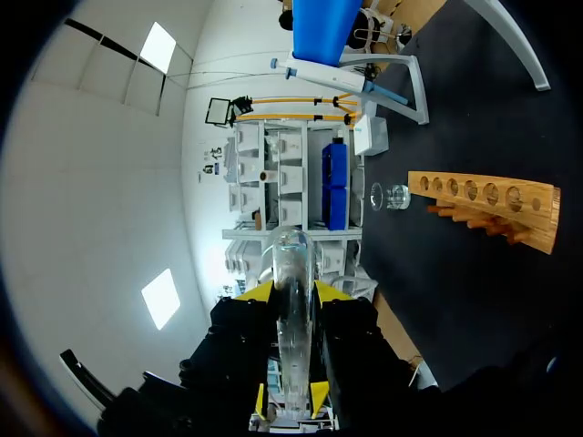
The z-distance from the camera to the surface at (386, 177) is 0.52 m.
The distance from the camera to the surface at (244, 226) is 2.31 m.
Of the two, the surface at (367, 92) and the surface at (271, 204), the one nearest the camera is the surface at (367, 92).
